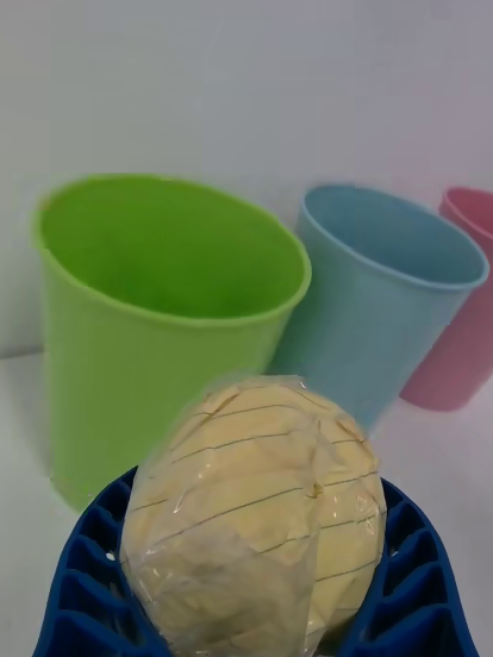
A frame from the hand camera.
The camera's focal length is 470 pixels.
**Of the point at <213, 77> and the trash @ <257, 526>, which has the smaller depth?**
The trash @ <257, 526>.

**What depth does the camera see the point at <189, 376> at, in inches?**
About 10.1 inches.

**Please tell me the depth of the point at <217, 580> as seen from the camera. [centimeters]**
About 8.5 centimeters.

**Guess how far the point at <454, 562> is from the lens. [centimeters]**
About 40.7 centimeters.

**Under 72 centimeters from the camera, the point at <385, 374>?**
Yes.

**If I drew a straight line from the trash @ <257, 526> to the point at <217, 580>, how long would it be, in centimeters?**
About 1.2 centimeters.

